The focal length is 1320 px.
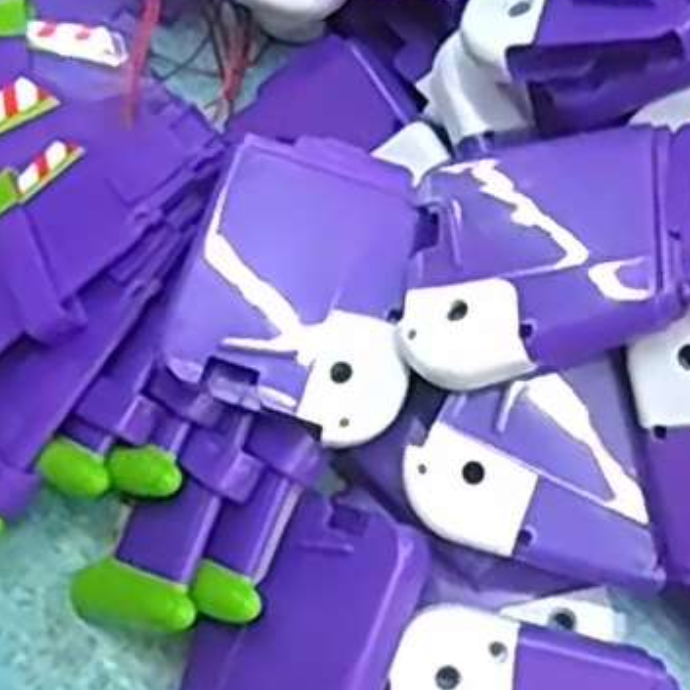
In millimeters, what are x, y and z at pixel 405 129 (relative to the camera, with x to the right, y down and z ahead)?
(14, -51, 310)

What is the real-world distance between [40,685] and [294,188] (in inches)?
4.91

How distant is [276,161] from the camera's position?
0.290m

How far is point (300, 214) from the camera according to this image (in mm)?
288

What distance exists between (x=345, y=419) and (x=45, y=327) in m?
0.075

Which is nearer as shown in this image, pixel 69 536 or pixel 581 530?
pixel 581 530

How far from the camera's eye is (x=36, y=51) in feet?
1.097

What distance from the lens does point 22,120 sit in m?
0.326

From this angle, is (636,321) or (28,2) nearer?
(636,321)

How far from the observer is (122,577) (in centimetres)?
29.5

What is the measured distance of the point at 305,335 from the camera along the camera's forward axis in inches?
11.04

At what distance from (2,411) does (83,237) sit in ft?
0.142

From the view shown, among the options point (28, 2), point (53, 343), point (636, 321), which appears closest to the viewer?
point (636, 321)

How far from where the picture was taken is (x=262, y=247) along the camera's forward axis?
285mm

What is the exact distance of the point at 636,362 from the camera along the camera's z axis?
0.265 metres

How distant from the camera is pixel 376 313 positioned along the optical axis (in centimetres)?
28.2

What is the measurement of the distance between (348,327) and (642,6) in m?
0.090

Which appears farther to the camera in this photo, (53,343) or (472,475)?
(53,343)

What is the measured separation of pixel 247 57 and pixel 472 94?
0.273 ft

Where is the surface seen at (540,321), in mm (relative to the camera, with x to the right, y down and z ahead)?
(39, -5, 259)

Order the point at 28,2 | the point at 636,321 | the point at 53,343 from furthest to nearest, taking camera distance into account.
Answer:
the point at 28,2, the point at 53,343, the point at 636,321

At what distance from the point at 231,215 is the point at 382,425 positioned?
0.056 m

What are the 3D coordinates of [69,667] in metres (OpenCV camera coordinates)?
(-0.061, 0.072, 0.307)
